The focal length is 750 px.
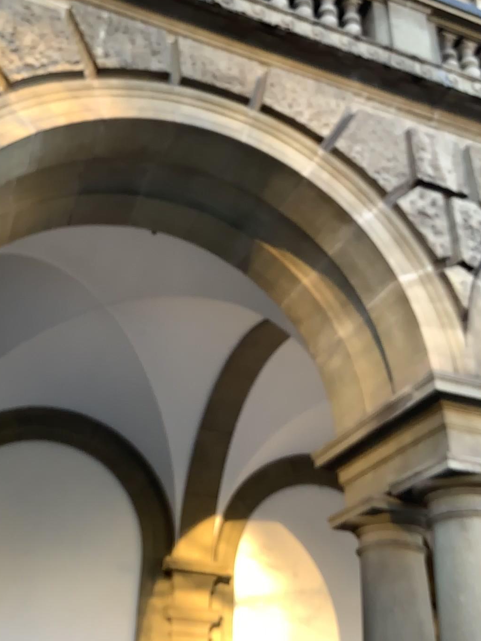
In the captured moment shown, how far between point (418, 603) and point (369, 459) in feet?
2.53

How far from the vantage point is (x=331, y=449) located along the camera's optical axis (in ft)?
15.3

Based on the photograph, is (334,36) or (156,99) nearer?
(156,99)

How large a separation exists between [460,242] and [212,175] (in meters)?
1.52

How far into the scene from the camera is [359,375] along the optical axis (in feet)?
15.0

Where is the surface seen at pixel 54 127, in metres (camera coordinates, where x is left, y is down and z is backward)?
(0.93, -0.97, -3.71)

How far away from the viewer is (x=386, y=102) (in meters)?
4.82

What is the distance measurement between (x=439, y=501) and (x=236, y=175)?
212cm

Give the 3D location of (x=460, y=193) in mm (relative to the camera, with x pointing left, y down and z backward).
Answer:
(-1355, -781, -4614)

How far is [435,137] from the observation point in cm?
476

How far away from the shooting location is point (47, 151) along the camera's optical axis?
12.5 ft

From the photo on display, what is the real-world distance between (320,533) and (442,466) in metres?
1.17

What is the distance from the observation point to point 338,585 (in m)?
4.25

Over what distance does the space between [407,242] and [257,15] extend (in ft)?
5.47

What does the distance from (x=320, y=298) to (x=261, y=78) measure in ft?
4.61

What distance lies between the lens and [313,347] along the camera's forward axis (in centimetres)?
499

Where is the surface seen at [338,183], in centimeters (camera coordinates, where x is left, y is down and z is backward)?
(-56, -79, -430)

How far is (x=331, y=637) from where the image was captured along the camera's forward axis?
413 cm

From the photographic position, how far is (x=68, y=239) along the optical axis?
480cm
